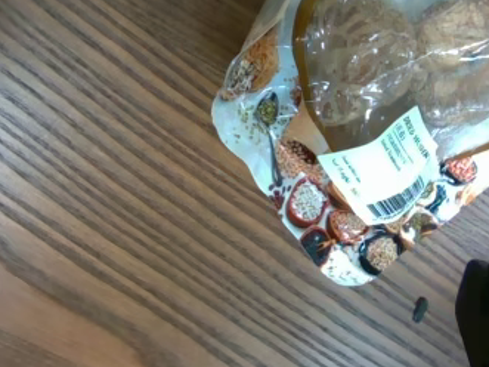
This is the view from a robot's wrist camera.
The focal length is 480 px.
If the white barcode sticker near (381, 173) were picked up and set down at the snack bag near (460, 21), it would have traveled across the image to the right.
Toward the white barcode sticker near (381, 173), the snack bag near (460, 21) must move in the image in this vertical direction: down.
